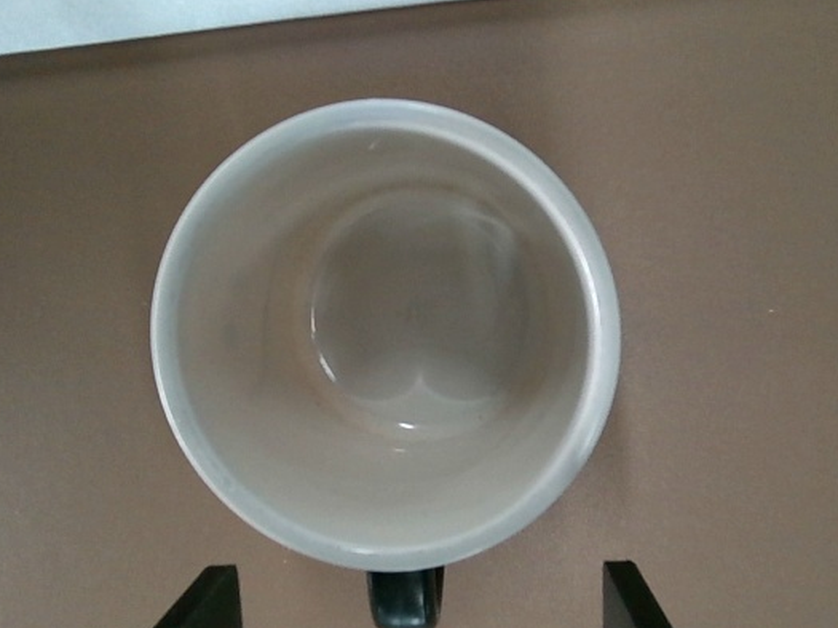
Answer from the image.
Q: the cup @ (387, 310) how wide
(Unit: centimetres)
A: 9.6 centimetres
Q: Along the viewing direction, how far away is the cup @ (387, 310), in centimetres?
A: 20.8 centimetres
